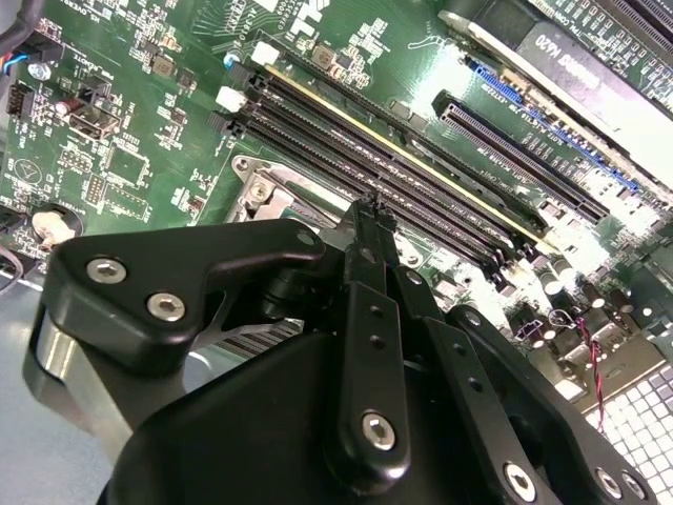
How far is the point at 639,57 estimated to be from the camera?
6.11 inches

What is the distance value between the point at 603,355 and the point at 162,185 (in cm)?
24.0

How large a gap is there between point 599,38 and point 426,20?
6.5cm

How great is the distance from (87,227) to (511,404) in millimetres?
205

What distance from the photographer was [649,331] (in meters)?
0.197

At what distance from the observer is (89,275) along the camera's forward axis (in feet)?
0.227

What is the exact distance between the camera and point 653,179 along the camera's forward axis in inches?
4.41

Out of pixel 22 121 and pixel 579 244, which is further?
pixel 579 244

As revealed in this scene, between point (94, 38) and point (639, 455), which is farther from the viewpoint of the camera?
point (639, 455)

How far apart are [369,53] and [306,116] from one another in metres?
0.035

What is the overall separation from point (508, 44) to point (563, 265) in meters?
0.141

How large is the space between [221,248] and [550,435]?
82 millimetres

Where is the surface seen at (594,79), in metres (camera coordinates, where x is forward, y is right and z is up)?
(0.096, 0.060, 0.040)

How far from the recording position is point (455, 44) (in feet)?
0.509

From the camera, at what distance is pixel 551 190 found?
17.5cm

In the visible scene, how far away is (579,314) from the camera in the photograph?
0.205m

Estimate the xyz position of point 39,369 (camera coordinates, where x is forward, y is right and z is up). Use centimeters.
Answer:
(7.6, -5.5, -2.2)

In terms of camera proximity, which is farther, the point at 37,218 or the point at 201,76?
the point at 37,218

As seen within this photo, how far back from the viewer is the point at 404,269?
128 mm

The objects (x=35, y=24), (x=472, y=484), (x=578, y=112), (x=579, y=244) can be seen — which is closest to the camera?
(x=472, y=484)

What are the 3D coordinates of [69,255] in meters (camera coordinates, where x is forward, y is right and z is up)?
(0.071, -0.046, -0.001)

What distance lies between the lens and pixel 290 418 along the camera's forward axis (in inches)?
2.65

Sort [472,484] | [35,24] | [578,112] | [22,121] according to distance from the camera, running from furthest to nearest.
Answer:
[22,121], [35,24], [578,112], [472,484]
